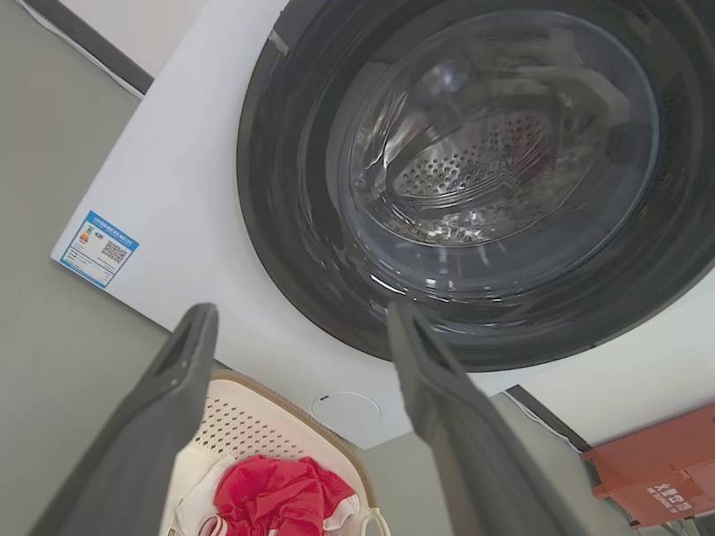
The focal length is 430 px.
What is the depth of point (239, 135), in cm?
40.8
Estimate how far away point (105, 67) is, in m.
0.93
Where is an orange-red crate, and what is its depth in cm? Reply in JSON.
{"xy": [687, 461], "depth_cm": 122.4}
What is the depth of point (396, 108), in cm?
42.2
